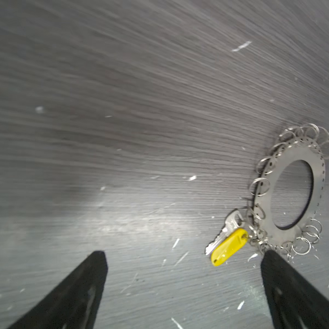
Given the gripper's current pointing direction, how far ahead of the fingertips is the keys located at (228, 246)? Answer in a sentence.
Answer: Moving straight along its axis, the tool tip reaches the level of the keys located at (228, 246) after 2.8 in.
Which way should the end effector shift to line up with the keys located at (228, 246), left or right? Answer in a sentence.
Answer: To line up with the keys located at (228, 246), the gripper must shift right.
